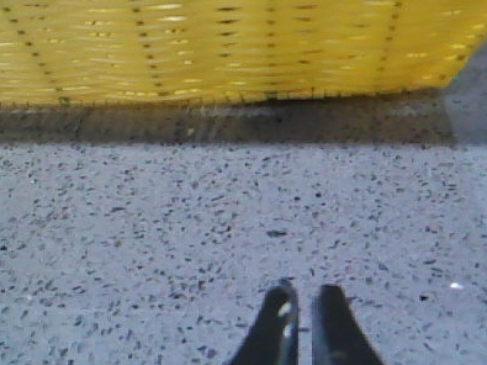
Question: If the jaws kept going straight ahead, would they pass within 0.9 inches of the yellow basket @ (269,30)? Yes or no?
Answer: No.

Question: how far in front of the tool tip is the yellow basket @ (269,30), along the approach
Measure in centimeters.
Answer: About 9.9 centimeters.

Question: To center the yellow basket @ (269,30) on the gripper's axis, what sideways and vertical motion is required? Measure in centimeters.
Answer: Left 0.8 centimeters, then up 4.4 centimeters.

